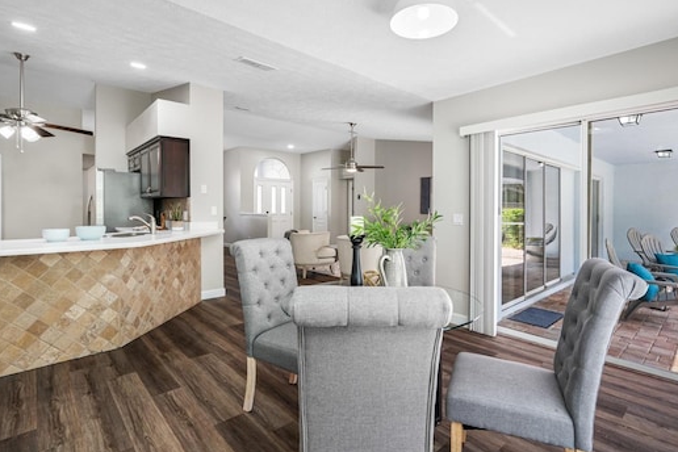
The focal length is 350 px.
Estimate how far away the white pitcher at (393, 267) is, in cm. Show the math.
Edge pixels: (393, 248), (393, 286)
Actual span ≈ 21.3 cm
Span in the image = 286 - 248 = 38 px
Distance from the camera = focal length × actual span / span in the image = 350 × 21.3 / 38 = 196.2 cm
